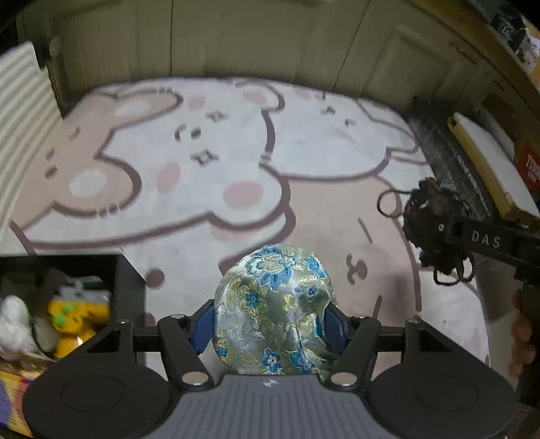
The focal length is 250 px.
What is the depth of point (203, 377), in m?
0.061
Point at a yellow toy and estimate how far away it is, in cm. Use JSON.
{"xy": [73, 314], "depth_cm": 14.5}
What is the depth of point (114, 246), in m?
0.230
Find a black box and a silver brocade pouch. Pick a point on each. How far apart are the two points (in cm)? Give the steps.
Black box: at (130, 280), depth ≈ 17.7 cm
Silver brocade pouch: at (273, 304), depth ≈ 12.8 cm
Offset in the image plane ≈ 11.3 cm
Depth offset = 17.7 - 12.8 = 4.9 cm
Distance = √(offset in the image plane² + depth offset²) = √(11.3² + 4.9²) = 12.3 cm
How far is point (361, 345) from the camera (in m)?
0.077
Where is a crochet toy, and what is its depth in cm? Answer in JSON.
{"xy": [435, 223], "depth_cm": 16.6}
